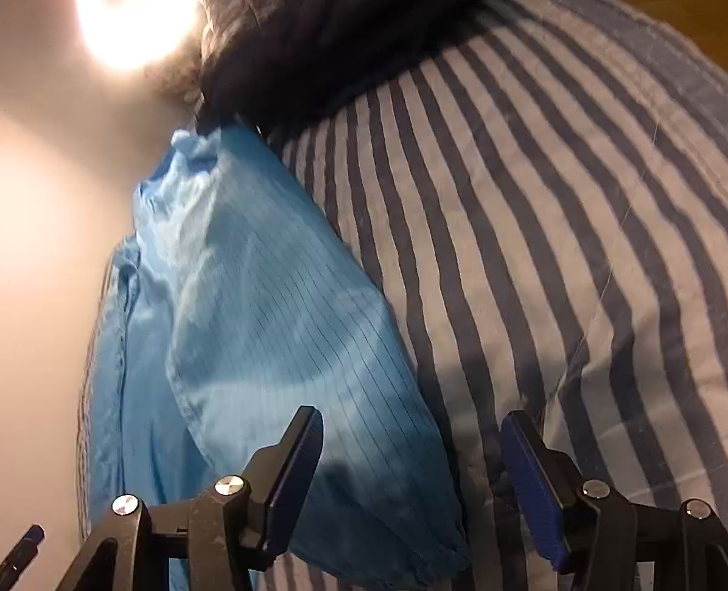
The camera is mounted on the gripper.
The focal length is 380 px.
Give me the range from the camera to pixel (452,120). Answer in m. 0.23m
What distance separates pixel (443,289) from the camera? Answer in m. 0.18m
At what distance from the camera does pixel (276,496) appear? Answer in m. 0.08m
Camera distance of pixel (454,221)? Answer in m. 0.20m
